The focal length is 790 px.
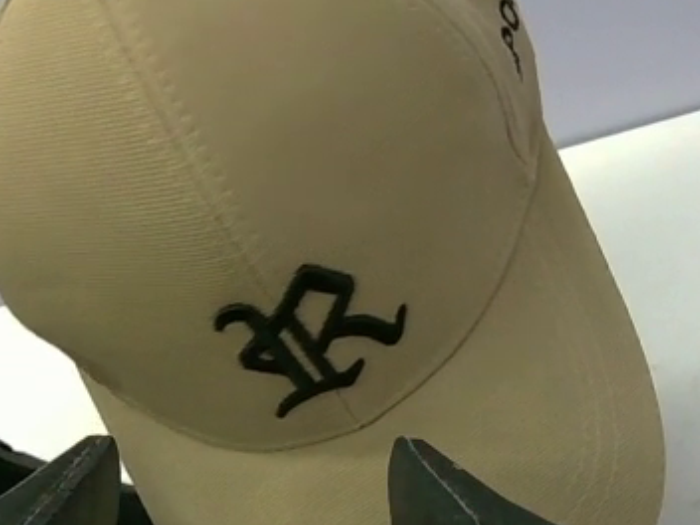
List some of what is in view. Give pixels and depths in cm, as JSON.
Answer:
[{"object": "cap", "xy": [299, 245], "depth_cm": 18.7}]

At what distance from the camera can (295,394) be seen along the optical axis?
0.21 meters

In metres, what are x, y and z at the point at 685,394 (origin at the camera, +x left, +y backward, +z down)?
(-0.229, -0.560, 0.092)

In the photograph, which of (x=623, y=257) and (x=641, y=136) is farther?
(x=641, y=136)

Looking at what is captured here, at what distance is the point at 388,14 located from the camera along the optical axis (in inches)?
7.24

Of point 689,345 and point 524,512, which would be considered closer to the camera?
point 524,512

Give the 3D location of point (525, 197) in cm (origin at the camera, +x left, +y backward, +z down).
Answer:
(-4.7, -22.1, -1.7)

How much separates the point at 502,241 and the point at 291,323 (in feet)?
0.20

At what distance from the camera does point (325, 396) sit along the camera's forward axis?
0.21 meters

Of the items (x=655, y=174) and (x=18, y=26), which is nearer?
(x=18, y=26)

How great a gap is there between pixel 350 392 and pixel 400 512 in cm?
7.8

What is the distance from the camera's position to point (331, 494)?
21.8cm

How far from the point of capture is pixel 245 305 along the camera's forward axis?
0.19 meters

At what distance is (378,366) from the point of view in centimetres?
20.9

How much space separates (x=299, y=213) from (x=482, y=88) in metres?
0.06

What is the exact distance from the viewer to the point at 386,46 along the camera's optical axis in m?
0.18

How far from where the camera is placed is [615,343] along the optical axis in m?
0.23

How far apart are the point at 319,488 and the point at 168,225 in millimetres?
89
